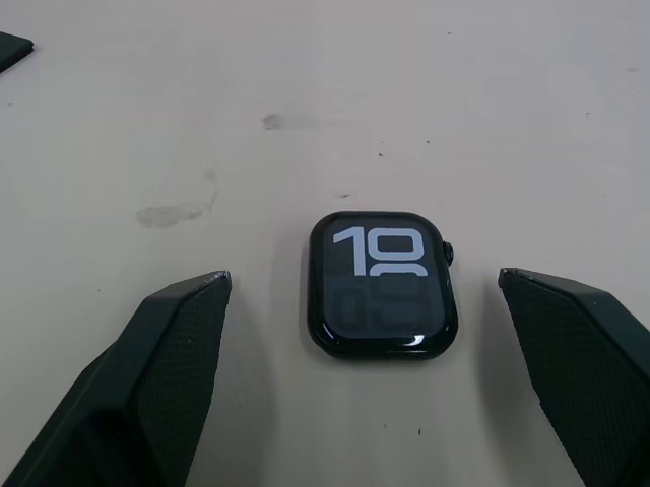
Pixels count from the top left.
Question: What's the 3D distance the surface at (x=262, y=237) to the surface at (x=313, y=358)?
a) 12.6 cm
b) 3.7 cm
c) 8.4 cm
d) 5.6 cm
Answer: b) 3.7 cm

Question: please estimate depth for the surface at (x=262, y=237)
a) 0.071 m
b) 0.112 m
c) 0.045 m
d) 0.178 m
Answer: b) 0.112 m

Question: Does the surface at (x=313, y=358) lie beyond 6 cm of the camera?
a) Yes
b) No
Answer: a) Yes

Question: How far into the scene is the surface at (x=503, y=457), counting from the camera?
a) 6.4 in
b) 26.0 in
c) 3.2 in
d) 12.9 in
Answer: c) 3.2 in

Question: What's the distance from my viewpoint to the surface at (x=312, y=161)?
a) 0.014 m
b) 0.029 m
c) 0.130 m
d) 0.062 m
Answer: c) 0.130 m

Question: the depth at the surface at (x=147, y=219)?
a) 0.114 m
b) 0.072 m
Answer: a) 0.114 m

